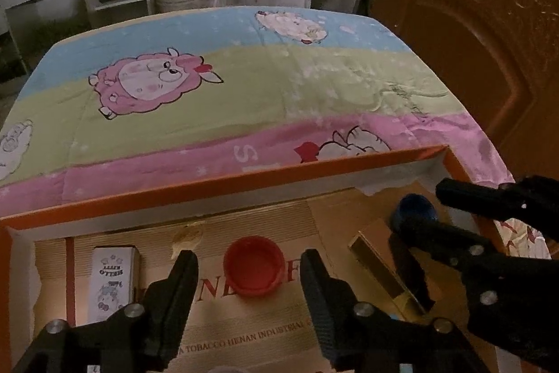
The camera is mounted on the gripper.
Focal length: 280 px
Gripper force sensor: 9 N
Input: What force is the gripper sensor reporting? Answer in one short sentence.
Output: The gripper force sensor reads 9 N.
Input: Please give distance of the object at pixel (x=385, y=267) from the red cap at pixel (x=253, y=266). Report lengths in m.
Output: roughly 0.070 metres
Input: Check which of the orange-rimmed box at pixel (x=209, y=186) and the sheep-print blanket at pixel (x=209, y=96) is farther from the camera.
Output: the sheep-print blanket
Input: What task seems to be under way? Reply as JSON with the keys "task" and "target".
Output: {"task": "reaching to pick up an object", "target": "round red cap"}
Input: The red cap at pixel (x=253, y=266) less wide than 0.07 metres? Return a boolean.
Output: true
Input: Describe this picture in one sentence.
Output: Black gripper fingers reach over an open orange-edged box holding a round red cap, a small white carton and a few other items, with a colourful cartoon-animal cloth behind it.
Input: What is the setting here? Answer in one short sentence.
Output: It is an indoor scene with a shallow box next to a cloth printed with cartoon animals.
